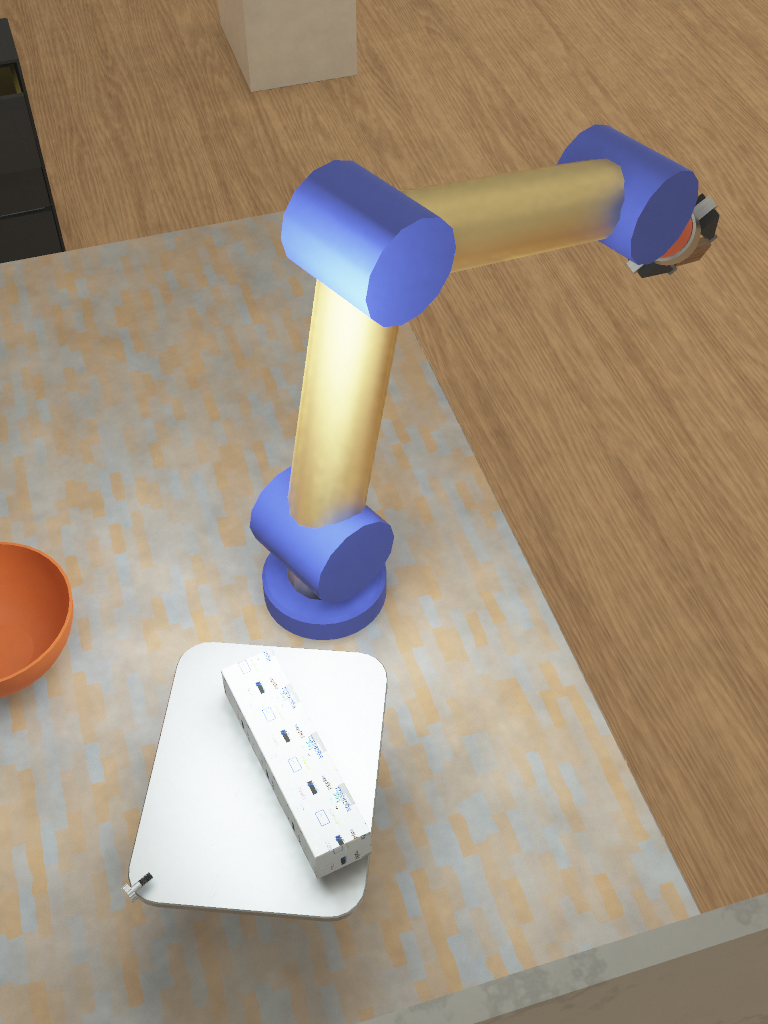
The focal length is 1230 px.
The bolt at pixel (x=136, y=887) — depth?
Approximately 931 millimeters.

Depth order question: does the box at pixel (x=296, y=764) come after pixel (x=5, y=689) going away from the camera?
No

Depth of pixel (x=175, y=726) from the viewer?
The camera is 1034 millimeters from pixel (x=175, y=726).

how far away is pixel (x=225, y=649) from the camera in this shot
I'd say 1085 millimeters.

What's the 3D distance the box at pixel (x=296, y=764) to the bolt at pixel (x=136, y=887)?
approx 151 millimeters

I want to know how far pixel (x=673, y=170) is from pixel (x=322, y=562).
It comes to 483 millimeters.

